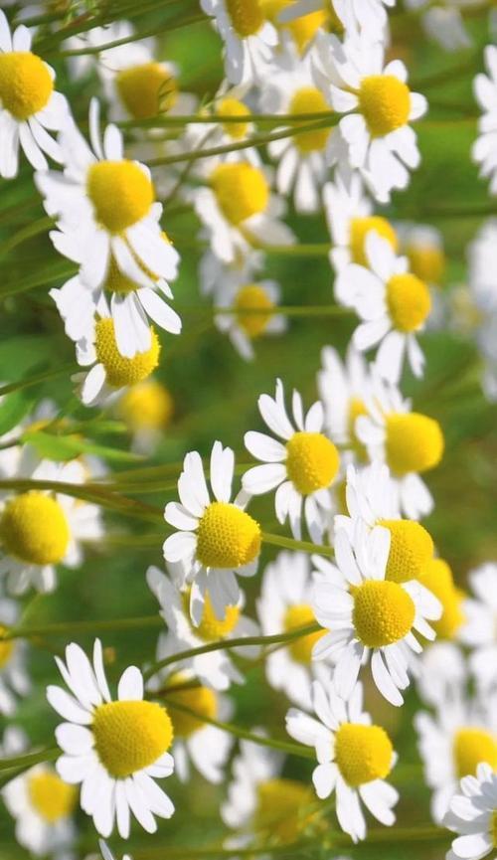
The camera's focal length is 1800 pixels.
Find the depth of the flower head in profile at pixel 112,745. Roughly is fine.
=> 177 mm
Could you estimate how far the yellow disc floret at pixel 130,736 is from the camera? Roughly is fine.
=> 178 mm
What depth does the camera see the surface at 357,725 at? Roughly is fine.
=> 199 mm
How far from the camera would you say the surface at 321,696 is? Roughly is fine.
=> 197 mm
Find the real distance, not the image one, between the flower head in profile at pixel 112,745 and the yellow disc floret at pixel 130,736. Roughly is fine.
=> 2 mm
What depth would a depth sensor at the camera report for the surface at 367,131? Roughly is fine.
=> 208 mm
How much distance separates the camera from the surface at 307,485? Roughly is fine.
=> 202 mm
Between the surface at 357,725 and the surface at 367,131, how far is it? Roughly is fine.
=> 67 mm
